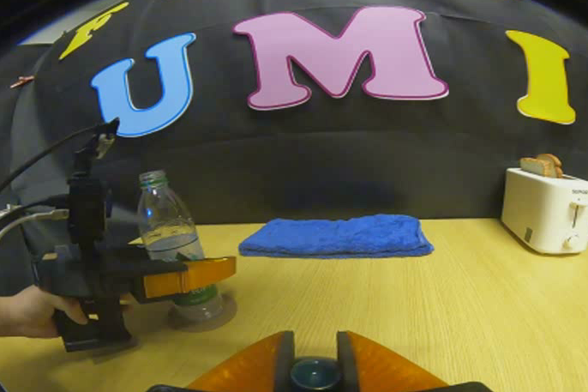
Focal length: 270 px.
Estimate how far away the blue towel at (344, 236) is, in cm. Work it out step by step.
Physical size ≈ 37.9 cm
Edges: (245, 239), (422, 234)
Size in the image = √((422 - 245)² + (239 - 234)²) = 177 px
Distance = focal length · physical size / size in the image = 270 · 37.9 / 177 = 57.8 cm
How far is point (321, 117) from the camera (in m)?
0.539
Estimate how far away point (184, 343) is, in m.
0.303
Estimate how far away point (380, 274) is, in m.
0.438
